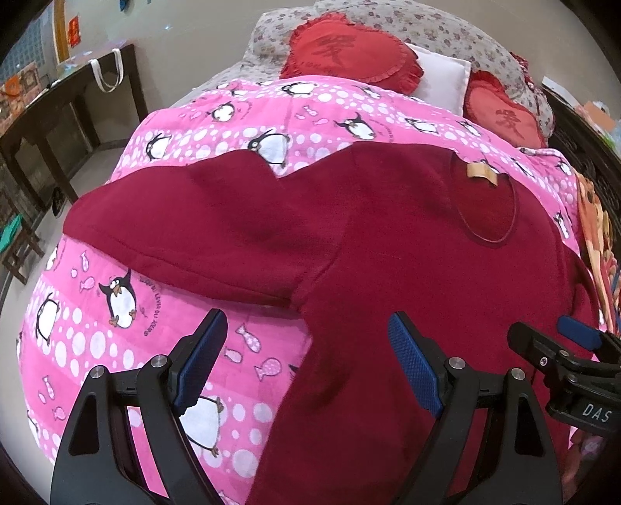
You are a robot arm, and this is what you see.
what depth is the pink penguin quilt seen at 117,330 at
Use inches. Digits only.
5.9

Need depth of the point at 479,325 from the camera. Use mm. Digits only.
163

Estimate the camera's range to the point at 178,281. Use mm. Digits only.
168

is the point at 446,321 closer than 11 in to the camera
yes

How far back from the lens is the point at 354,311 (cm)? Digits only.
15.8

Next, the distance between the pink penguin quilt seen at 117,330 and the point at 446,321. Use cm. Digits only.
27.7

